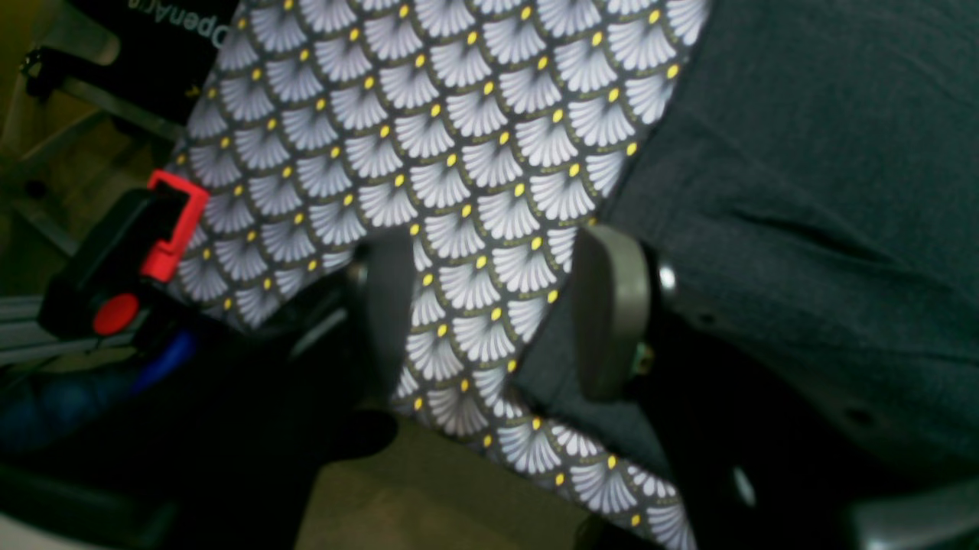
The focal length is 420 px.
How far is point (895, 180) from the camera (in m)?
0.18
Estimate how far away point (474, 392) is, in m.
0.21
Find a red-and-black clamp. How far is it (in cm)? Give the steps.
Location: (124, 262)
Opposite edges: (62, 338), (190, 182)
Size in the image = √((190 − 62)² + (338 − 182)²) = 202 px
Real size ≈ 10.2 cm
Depth = focal length × real size ÷ size in the image = 420 × 10.2 ÷ 202 = 21.2 cm
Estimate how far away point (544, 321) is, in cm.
20.3
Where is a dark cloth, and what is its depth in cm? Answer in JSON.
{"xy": [800, 188], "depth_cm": 18.7}
